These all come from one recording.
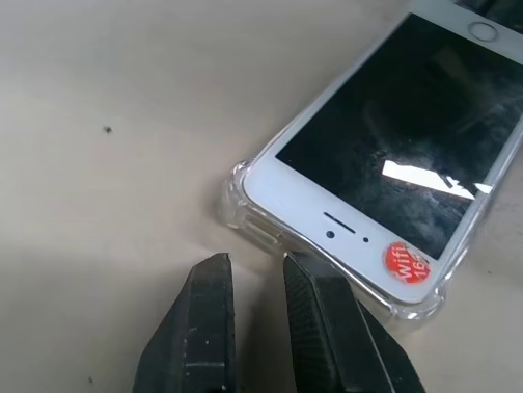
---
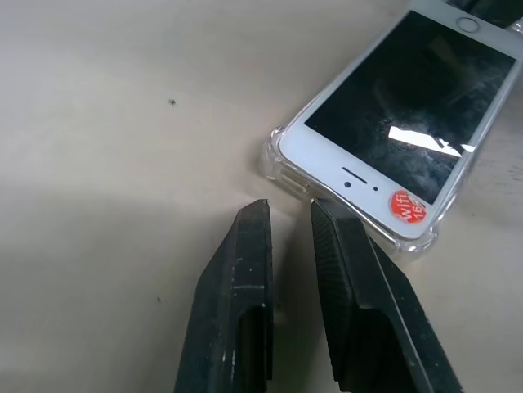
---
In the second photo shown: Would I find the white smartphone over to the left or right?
right
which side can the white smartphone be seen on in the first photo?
right
